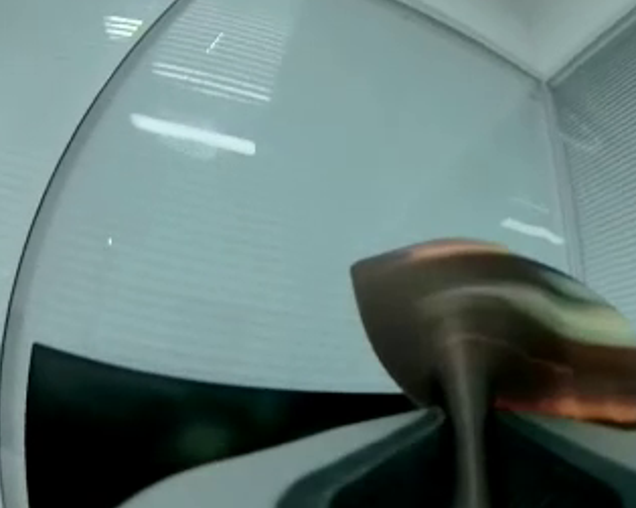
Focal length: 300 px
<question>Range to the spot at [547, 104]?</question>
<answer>The depth is 83 centimetres.</answer>
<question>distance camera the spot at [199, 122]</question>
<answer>I'd say 62 centimetres.</answer>
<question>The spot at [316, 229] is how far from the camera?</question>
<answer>59 centimetres from the camera.</answer>
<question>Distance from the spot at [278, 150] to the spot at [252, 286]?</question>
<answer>Around 27 centimetres.</answer>
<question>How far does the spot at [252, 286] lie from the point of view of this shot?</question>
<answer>Around 55 centimetres.</answer>
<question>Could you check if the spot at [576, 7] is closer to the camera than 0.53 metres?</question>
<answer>no</answer>
